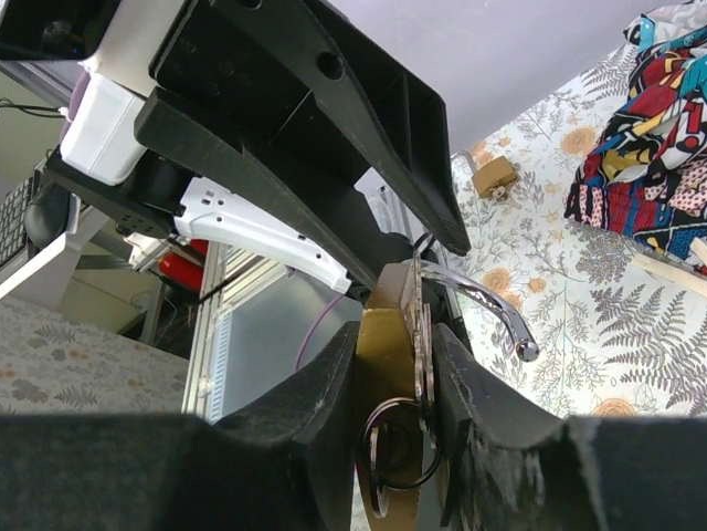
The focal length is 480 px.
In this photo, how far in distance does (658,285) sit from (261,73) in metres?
0.432

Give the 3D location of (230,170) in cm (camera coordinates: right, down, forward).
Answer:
(-4.7, -3.6, 18.9)

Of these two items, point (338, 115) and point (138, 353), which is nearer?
point (338, 115)

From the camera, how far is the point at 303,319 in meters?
0.812

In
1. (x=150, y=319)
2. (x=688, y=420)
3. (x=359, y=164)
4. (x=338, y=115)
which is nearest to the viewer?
(x=688, y=420)

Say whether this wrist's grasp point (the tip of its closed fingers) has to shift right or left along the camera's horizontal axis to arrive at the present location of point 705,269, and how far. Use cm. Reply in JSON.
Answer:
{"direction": "right", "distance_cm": 30.9}

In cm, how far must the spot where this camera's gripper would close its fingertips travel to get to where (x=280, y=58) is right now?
10.0

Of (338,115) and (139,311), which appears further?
(139,311)

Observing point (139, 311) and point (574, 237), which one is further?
point (139, 311)

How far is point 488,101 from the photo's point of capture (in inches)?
29.41

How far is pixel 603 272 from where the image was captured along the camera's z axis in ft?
1.604

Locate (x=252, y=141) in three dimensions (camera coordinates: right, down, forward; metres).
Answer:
(-0.040, -0.050, 0.196)

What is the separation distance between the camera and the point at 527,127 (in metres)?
0.681

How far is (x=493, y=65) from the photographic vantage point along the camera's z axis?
2.313 ft

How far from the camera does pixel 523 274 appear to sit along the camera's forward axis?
55.8 centimetres

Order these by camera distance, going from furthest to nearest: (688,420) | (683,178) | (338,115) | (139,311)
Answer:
(139,311) → (683,178) → (338,115) → (688,420)

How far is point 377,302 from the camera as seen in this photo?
11.8 cm

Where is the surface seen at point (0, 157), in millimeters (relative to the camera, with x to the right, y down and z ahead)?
(-1756, -538, 2552)

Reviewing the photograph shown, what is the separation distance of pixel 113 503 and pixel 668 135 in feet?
1.696

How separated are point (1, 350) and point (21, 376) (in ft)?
0.437

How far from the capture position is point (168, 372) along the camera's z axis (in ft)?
8.218

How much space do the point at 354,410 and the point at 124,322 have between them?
11.172 ft

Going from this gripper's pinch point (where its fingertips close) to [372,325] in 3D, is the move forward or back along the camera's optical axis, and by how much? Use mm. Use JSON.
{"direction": "back", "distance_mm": 36}

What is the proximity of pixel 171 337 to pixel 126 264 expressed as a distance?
0.530 m

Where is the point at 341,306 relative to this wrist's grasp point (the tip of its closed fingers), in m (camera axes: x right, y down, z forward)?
(-0.030, 0.045, 0.610)

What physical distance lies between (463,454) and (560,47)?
0.771m

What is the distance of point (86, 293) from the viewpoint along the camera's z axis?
10.235 ft
